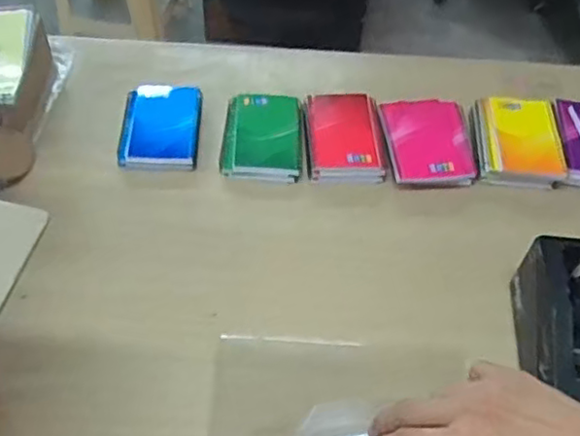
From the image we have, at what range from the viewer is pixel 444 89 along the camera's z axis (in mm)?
942

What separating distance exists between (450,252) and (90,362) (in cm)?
42.9

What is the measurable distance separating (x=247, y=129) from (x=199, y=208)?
131 mm

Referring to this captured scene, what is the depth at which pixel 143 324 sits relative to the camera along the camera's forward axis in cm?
66.2

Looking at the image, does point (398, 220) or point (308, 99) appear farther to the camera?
point (308, 99)

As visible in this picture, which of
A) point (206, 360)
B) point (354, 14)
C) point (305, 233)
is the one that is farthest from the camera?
point (354, 14)

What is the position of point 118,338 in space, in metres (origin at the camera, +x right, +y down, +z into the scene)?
(-0.178, 0.124, 0.653)

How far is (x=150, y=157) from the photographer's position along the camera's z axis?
0.805 meters

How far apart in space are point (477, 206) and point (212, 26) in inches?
85.03

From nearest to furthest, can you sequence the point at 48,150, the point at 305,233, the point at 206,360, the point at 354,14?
the point at 206,360 → the point at 305,233 → the point at 48,150 → the point at 354,14

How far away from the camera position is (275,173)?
79.8 cm

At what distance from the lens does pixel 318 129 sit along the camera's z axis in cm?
83.8

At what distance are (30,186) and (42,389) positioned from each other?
0.280 m

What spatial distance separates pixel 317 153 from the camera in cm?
81.6

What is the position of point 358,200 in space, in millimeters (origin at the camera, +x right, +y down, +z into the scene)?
(84, -21, 786)

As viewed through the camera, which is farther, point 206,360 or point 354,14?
point 354,14

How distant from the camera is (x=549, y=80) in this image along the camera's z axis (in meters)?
0.942

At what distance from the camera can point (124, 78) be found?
0.915 metres

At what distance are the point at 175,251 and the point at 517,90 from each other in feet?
1.869

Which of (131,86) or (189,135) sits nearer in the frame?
(189,135)

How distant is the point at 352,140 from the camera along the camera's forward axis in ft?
2.708

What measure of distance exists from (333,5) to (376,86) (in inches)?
70.58

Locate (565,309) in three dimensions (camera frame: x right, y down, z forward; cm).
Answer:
(26.0, 8.7, 59.9)
